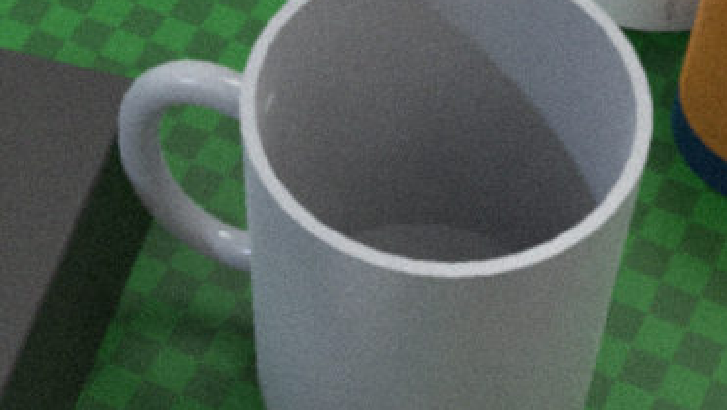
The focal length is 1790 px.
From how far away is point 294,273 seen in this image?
1.239 ft

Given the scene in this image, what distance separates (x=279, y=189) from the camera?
1.193 ft

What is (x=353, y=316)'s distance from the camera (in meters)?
0.37

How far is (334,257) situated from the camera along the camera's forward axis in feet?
1.18

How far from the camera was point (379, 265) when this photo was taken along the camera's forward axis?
1.161 ft

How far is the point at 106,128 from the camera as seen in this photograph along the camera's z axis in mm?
437
